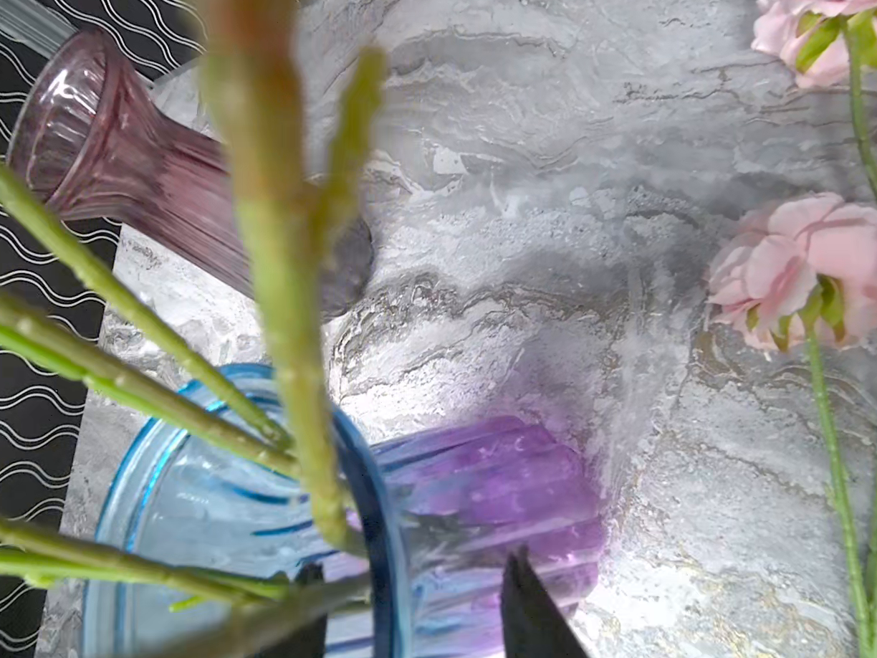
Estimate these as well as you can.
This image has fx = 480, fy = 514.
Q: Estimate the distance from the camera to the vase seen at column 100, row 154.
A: ~22.6 centimetres
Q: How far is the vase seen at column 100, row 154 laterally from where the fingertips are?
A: 15.1 centimetres left
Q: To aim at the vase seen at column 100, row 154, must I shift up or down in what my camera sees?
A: Up
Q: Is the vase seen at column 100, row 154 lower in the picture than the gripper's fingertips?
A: No
